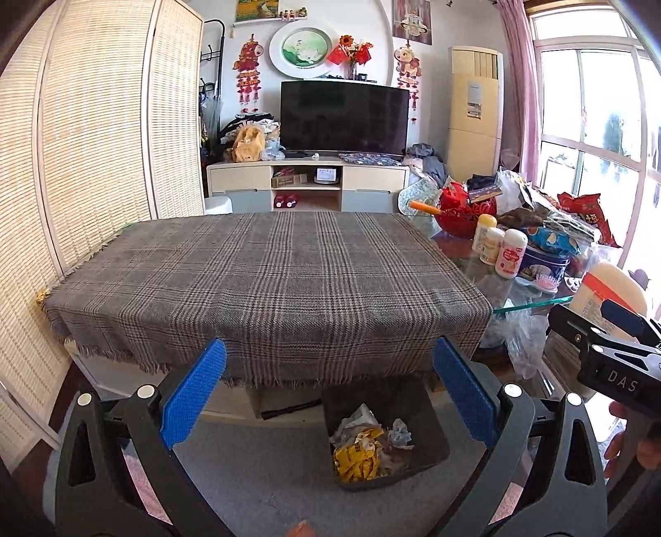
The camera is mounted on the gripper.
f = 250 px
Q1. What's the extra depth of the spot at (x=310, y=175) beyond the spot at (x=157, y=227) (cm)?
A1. Roughly 116.1 cm

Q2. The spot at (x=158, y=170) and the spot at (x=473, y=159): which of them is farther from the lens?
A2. The spot at (x=473, y=159)

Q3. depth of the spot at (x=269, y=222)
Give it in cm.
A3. Roughly 70.6 cm

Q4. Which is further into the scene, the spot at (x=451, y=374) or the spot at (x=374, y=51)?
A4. The spot at (x=374, y=51)

